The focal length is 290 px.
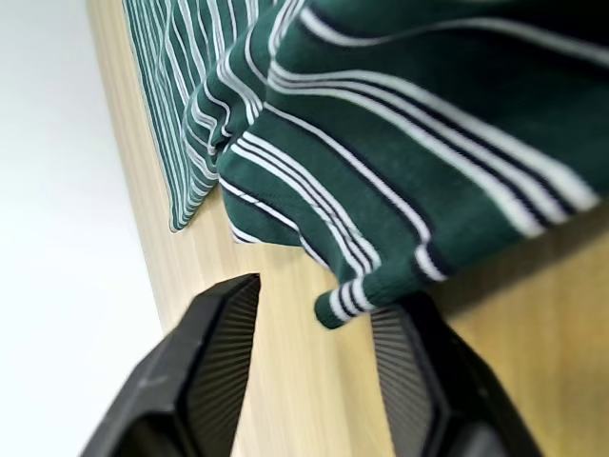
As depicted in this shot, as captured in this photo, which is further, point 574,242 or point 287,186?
point 287,186

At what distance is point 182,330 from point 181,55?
19.9cm

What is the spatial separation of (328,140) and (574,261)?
0.07 m

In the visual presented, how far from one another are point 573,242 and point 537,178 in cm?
1.7

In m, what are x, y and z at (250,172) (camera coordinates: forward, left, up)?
(0.127, 0.025, 0.032)

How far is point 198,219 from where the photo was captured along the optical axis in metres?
0.26

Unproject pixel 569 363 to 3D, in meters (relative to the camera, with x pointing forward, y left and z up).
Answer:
(0.069, -0.063, -0.028)

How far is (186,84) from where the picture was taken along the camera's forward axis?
0.642ft

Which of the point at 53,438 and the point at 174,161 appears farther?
the point at 53,438

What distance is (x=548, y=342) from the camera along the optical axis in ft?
0.23

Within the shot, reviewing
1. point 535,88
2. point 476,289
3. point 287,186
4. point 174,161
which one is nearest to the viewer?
point 535,88

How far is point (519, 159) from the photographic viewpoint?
0.06 metres

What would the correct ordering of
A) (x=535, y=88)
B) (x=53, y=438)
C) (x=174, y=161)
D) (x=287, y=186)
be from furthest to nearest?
(x=53, y=438)
(x=174, y=161)
(x=287, y=186)
(x=535, y=88)

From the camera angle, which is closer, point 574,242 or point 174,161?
point 574,242

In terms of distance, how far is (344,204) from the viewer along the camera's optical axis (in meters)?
0.09

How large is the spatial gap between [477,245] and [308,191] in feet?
0.19

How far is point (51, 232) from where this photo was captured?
57.4 cm

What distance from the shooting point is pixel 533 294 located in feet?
0.24

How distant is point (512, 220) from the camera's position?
6.5 cm

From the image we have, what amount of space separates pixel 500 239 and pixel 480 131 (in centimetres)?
2.6

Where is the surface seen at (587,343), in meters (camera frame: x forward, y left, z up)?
(0.066, -0.064, -0.023)

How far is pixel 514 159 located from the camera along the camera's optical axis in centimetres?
6.4

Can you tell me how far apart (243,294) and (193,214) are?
7.96 inches
